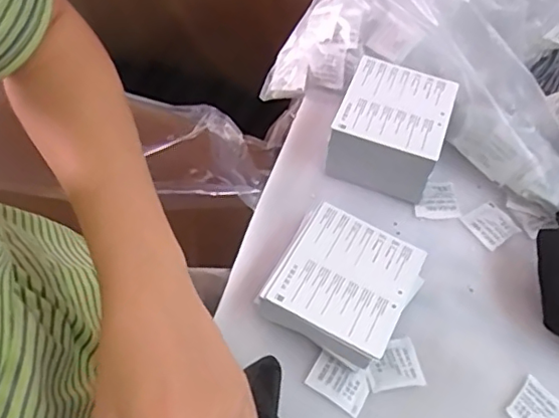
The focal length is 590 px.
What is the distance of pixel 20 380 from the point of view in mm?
331

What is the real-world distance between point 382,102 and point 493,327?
0.674 feet

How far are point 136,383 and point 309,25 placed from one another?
0.424 meters

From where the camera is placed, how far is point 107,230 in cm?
32.9

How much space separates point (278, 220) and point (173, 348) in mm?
219

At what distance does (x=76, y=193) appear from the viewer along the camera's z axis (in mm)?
359

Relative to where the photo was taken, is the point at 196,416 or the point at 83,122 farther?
the point at 83,122

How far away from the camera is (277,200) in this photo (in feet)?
1.700

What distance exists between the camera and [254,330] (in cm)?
44.4

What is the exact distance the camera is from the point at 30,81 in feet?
1.240

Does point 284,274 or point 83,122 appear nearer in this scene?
point 83,122

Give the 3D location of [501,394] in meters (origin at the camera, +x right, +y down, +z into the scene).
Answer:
(0.161, 0.135, 0.429)

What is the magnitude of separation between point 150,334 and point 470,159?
0.360 metres

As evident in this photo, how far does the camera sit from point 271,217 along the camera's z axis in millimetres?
506

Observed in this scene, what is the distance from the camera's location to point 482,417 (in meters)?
0.419

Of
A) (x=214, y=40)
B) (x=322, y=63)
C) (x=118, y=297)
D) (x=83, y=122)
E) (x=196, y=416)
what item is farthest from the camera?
(x=214, y=40)

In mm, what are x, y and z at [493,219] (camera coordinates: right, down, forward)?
(190, 9, 524)

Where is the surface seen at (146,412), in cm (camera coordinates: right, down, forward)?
(-6.5, 9.9, 28.8)

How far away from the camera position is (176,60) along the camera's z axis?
1.215 meters

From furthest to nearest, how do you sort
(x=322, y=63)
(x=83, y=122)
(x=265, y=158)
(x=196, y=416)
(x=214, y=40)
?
1. (x=214, y=40)
2. (x=265, y=158)
3. (x=322, y=63)
4. (x=83, y=122)
5. (x=196, y=416)

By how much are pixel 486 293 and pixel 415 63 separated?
221 millimetres

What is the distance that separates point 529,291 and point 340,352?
17.5cm

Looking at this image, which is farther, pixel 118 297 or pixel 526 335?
pixel 526 335
